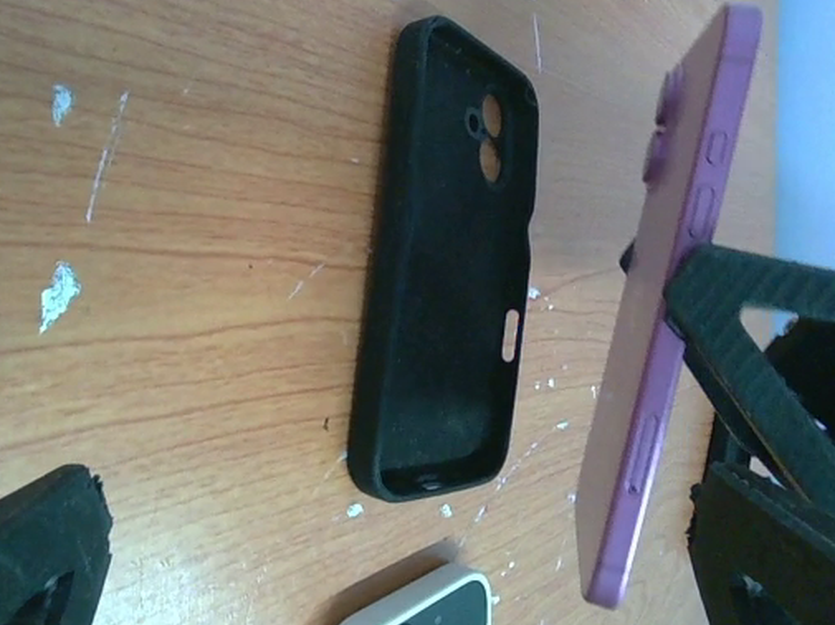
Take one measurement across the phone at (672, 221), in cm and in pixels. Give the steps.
Actual size ≈ 13.9 cm
Endpoints: (585, 596), (723, 7)
Apparent size = √((723 − 585)² + (596 − 7)²) = 605 px
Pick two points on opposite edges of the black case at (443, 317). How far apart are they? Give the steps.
Actual size ≈ 15.1 cm
Endpoints: (422, 494), (477, 39)
Apparent size = √((477 − 422)² + (494 − 39)²) = 458 px
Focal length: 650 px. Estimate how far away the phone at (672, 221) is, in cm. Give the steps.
Depth = focal length × actual size / apparent size = 650 × 13.9 / 605 = 14.9 cm
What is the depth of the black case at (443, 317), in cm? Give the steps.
Depth = focal length × actual size / apparent size = 650 × 15.1 / 458 = 21.4 cm
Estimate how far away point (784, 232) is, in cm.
66.9
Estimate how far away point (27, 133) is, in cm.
12.3
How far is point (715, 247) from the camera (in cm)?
13.7
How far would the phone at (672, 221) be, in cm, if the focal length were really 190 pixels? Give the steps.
Depth = focal length × actual size / apparent size = 190 × 13.9 / 605 = 4.4 cm
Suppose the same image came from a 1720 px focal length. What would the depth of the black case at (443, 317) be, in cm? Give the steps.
Depth = focal length × actual size / apparent size = 1720 × 15.1 / 458 = 56.7 cm
